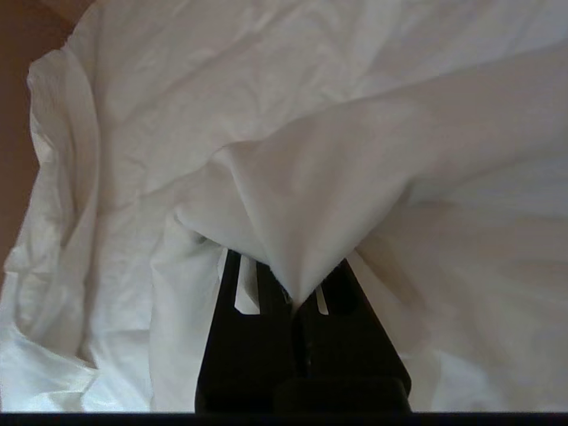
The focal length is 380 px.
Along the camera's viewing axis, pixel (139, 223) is 76.1 centimetres out.
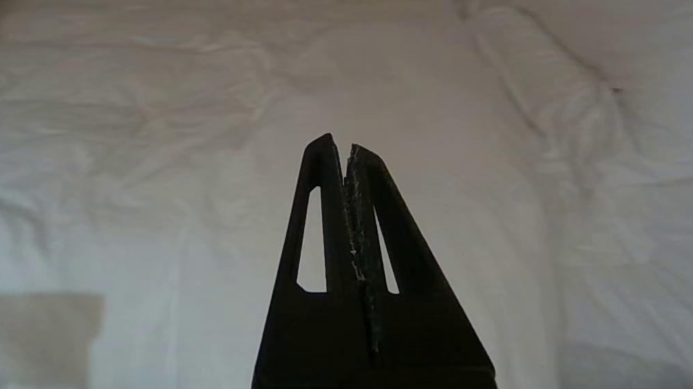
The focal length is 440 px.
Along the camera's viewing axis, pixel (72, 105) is 69.6 centimetres out.
